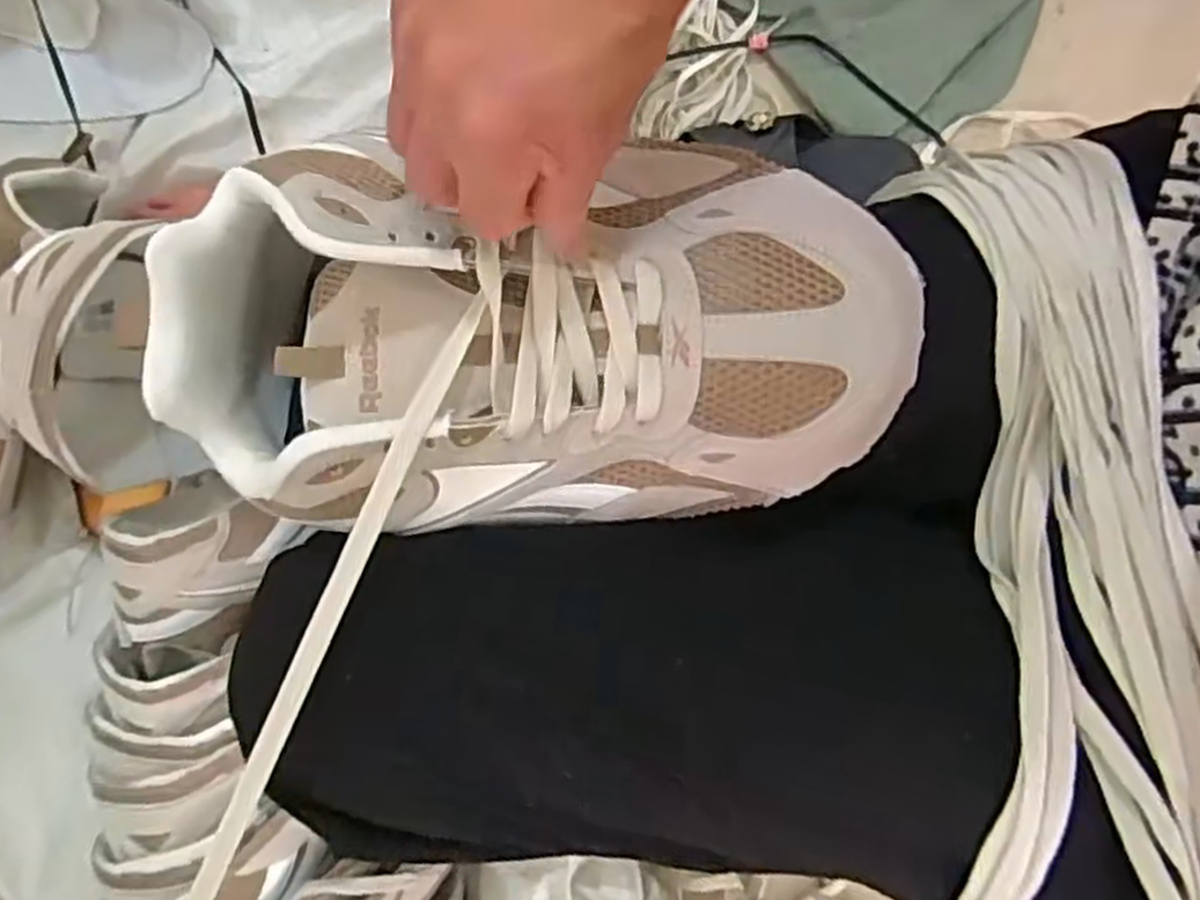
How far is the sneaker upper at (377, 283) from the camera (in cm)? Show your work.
Edges: (142, 345), (921, 345)
Real size: about 28.3 cm
Size in pixels = 921 - 142 = 779 px
Focal length: about 850 px
Depth = focal length * real size / size in pixels = 850 * 28.3 / 779 = 30.9 cm
